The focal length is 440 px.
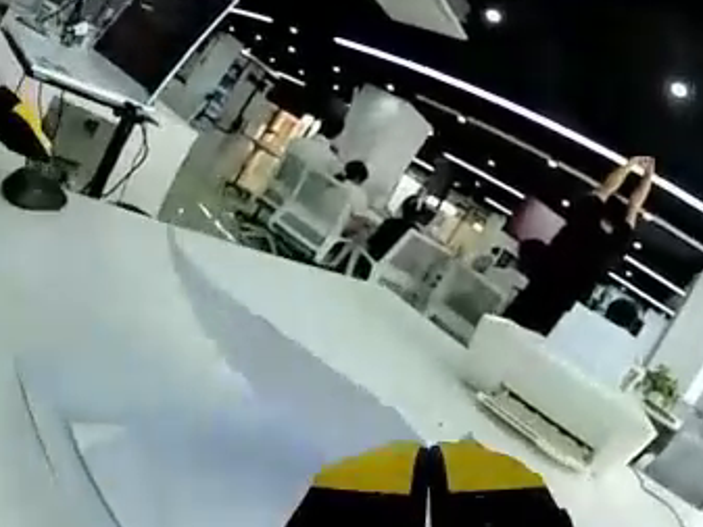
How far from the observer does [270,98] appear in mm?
5138

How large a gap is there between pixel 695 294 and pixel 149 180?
5.887 metres

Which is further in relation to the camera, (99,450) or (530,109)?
(530,109)

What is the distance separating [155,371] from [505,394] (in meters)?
0.706

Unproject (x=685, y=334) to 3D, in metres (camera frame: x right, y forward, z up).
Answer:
(4.138, 4.314, -0.963)

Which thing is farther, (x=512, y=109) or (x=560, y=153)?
(x=560, y=153)

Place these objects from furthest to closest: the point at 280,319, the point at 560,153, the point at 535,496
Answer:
the point at 560,153
the point at 280,319
the point at 535,496

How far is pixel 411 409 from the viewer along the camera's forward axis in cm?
59.7

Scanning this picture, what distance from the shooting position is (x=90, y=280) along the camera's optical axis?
403 millimetres

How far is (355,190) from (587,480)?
2775 mm

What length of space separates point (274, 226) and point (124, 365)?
289.6 centimetres

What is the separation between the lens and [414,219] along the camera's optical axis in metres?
3.245

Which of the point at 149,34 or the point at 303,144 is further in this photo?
the point at 303,144

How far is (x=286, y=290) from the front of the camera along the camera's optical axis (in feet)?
2.552

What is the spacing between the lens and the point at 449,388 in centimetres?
76.9

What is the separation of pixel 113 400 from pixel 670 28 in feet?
10.184

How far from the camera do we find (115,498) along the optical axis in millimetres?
209

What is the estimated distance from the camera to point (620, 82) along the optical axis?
111.11 inches

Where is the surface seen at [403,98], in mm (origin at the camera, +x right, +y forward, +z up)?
(625, 5338, 2115)

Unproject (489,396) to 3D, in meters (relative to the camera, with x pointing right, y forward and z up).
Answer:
(0.256, 0.784, -0.259)

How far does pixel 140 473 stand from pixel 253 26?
5959mm

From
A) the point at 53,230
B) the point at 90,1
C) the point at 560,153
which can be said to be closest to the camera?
the point at 53,230

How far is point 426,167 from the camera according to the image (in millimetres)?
5508
